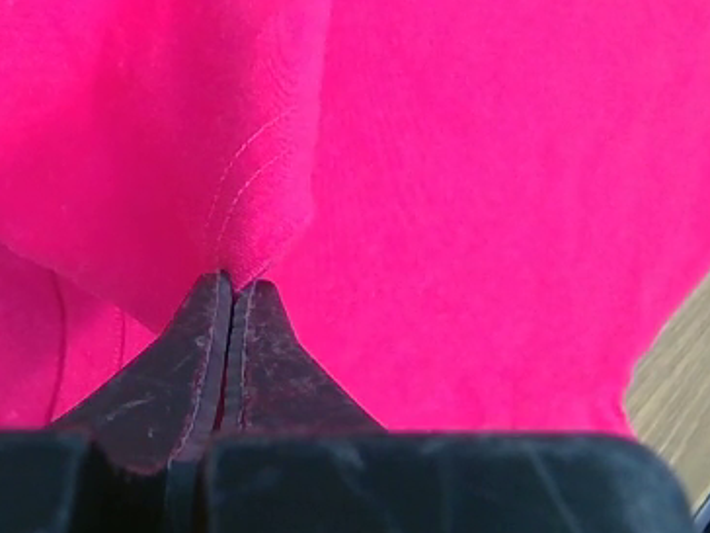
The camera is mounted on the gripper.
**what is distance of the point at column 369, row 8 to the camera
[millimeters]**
302

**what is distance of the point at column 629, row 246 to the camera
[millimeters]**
374

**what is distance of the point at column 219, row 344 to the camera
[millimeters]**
106

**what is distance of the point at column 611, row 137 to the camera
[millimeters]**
369

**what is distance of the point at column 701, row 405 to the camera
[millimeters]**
404

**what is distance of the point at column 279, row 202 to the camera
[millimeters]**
170

